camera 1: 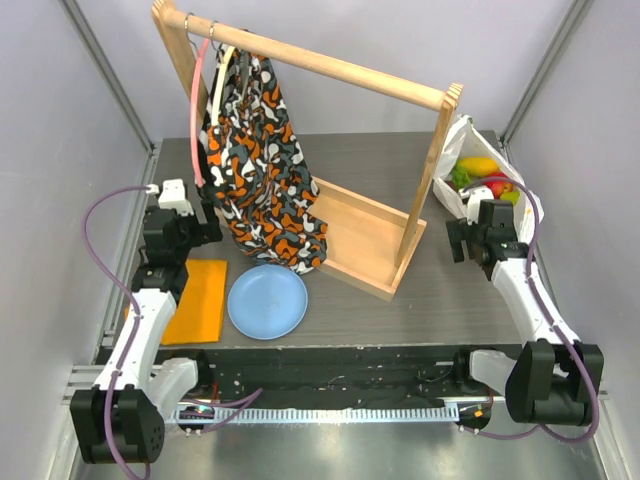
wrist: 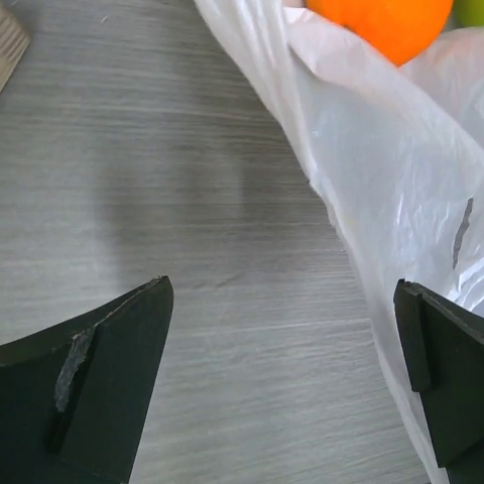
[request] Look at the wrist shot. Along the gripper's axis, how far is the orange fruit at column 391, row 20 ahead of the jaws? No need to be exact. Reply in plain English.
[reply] 122 millimetres or so.
